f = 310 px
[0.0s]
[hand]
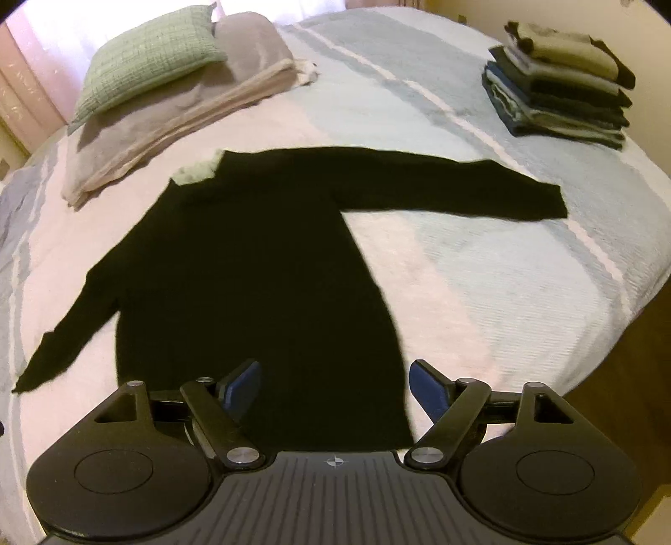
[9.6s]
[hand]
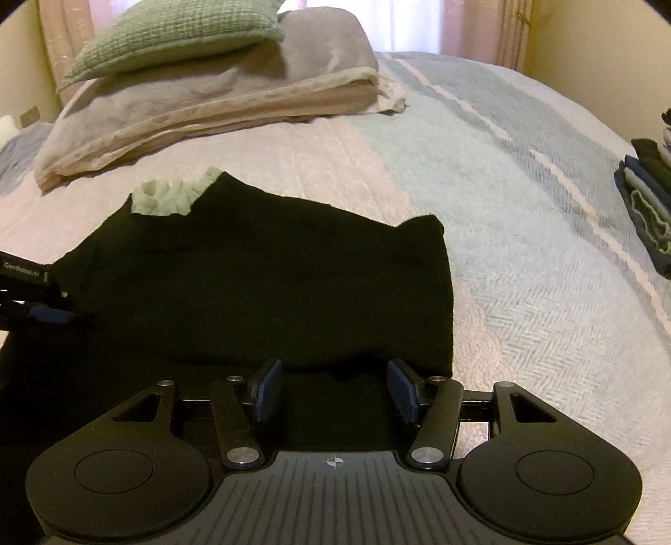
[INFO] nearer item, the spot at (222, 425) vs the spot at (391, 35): The spot at (222, 425).
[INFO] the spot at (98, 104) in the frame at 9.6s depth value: 35.1 centimetres.
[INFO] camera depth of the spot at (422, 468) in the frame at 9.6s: 5.4 centimetres.
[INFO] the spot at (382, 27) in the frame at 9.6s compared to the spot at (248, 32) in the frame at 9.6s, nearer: The spot at (248, 32) in the frame at 9.6s.
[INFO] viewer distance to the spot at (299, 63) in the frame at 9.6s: 39.5 centimetres.
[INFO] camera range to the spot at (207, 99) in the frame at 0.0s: 57.5 centimetres.
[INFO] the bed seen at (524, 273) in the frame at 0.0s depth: 35.9 centimetres.
